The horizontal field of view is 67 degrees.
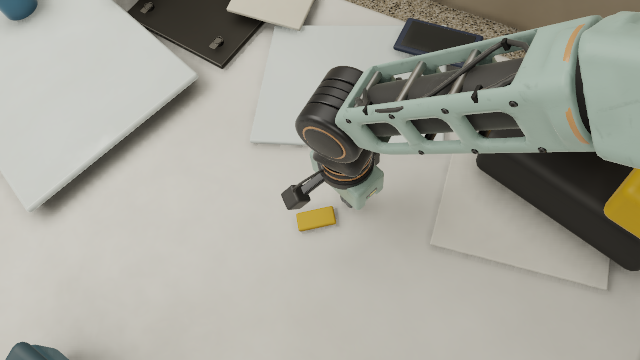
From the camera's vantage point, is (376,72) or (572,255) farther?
(572,255)

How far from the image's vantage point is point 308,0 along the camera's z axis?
863 millimetres

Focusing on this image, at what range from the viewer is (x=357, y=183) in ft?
1.873

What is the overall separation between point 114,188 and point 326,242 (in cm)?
35.5

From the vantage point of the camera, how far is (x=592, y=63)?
264 mm

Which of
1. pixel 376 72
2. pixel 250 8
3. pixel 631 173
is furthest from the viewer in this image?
pixel 250 8

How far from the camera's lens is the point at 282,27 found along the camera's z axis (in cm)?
85.6

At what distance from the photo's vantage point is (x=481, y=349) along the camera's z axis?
59.2cm

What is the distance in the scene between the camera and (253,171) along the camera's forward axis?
747mm

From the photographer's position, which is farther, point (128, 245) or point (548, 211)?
point (128, 245)

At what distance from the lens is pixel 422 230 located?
0.668m

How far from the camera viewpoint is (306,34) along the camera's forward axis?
841 mm

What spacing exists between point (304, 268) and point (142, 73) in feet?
1.460

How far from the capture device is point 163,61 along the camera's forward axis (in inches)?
32.82

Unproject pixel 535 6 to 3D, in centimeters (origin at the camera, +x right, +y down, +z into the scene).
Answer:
(71.5, -57.6, 160.9)

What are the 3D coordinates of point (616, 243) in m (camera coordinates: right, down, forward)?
(0.347, 0.074, 0.567)

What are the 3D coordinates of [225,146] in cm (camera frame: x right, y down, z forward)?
(-15.1, -5.4, 77.4)

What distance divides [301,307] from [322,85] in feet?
1.017

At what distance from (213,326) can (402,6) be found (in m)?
1.546

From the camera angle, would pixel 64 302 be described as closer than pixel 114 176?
Yes

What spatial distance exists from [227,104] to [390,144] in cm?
44.1

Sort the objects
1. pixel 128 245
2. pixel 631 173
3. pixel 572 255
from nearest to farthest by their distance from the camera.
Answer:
1. pixel 631 173
2. pixel 572 255
3. pixel 128 245

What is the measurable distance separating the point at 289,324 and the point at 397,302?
14.4cm
